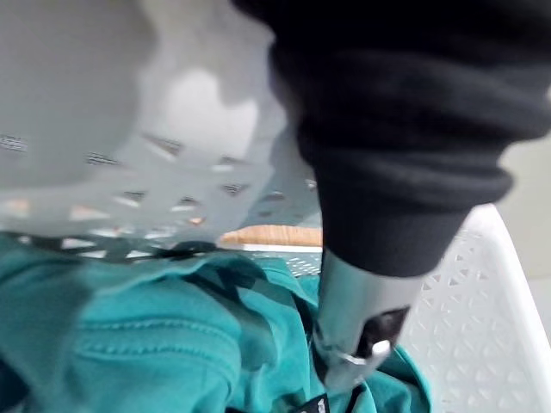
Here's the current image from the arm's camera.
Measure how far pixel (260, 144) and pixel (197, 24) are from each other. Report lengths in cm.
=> About 3.6 cm apart.
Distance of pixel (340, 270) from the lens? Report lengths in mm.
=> Depth: 68 mm.
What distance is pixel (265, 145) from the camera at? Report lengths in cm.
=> It's roughly 7.4 cm from the lens.
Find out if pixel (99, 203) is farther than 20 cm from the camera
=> nope
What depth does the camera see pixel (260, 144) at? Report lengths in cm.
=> 7.3 cm.
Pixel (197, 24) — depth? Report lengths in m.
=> It's 0.071 m away.
